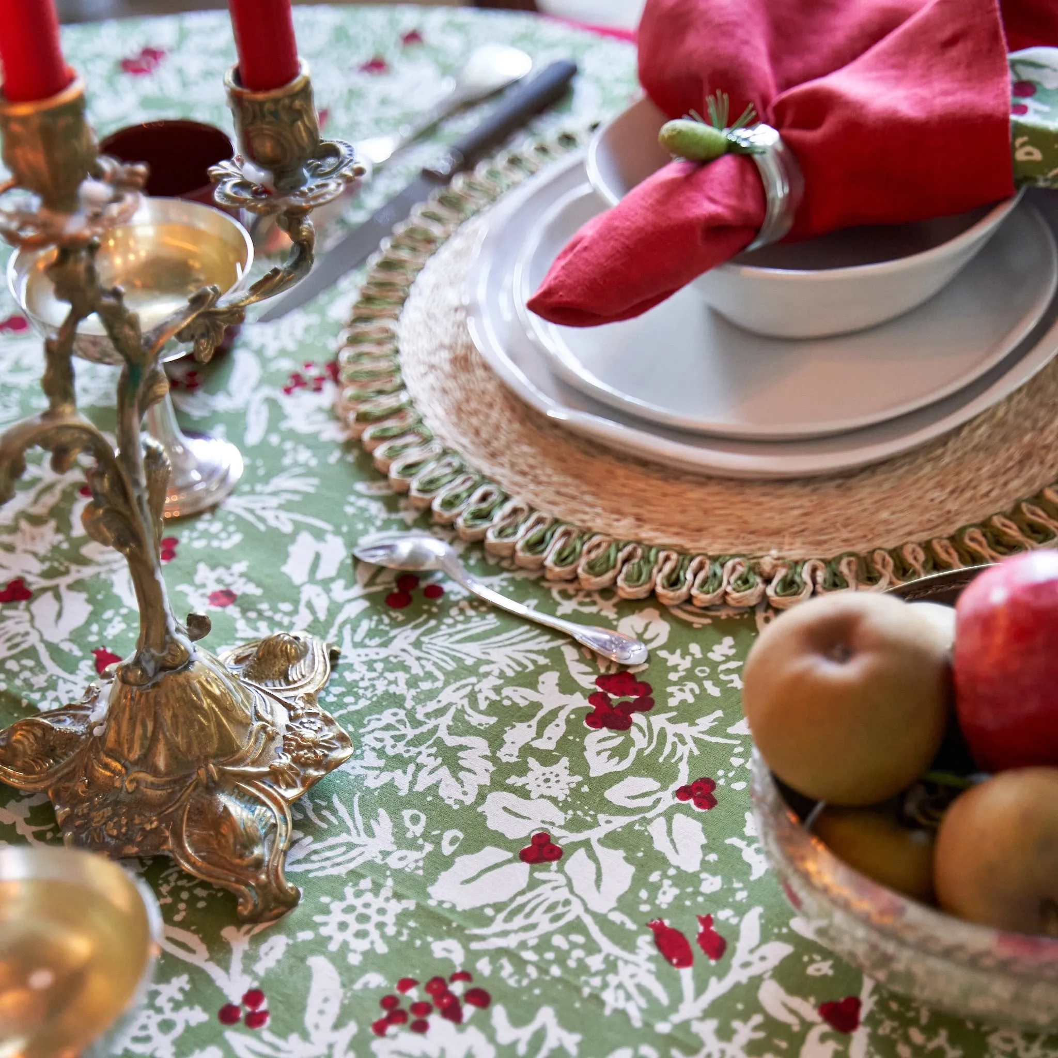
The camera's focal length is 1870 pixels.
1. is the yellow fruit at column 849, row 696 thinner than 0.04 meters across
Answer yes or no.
No.
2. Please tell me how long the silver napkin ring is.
About 0.046 meters.
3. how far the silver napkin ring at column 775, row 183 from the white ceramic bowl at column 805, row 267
About 0.061 meters.
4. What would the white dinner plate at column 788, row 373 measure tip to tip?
About 0.211 meters.
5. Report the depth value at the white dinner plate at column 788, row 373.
About 0.785 meters.
